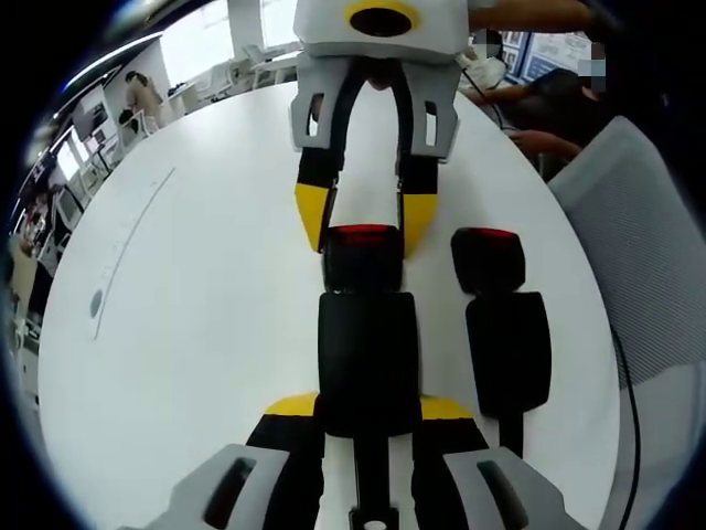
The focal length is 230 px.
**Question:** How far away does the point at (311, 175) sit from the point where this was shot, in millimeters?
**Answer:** 130

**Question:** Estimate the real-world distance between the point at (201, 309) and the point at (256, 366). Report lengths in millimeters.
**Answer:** 68

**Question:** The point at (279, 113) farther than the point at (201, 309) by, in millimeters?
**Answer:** 160

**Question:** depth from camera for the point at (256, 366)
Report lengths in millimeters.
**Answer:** 133

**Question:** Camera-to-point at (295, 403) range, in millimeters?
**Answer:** 91

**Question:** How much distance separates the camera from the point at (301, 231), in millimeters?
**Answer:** 181

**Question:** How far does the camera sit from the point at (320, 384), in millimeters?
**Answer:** 106

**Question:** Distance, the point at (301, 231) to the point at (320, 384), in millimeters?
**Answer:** 122

